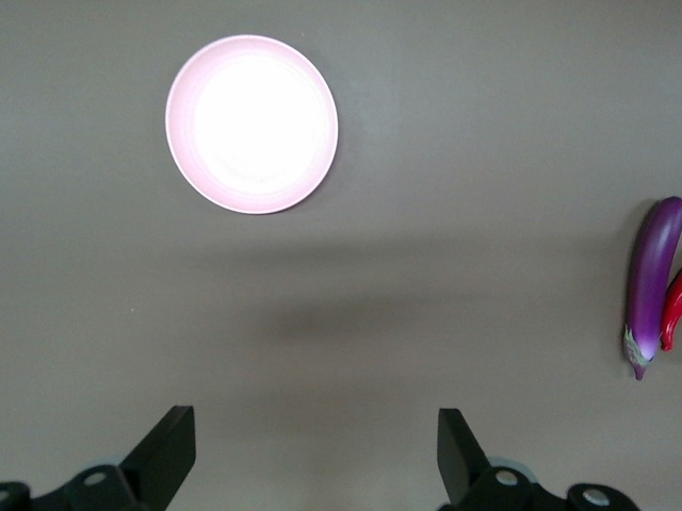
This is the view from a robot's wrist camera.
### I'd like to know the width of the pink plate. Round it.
20 cm.

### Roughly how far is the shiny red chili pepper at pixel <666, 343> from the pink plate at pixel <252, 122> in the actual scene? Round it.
62 cm.

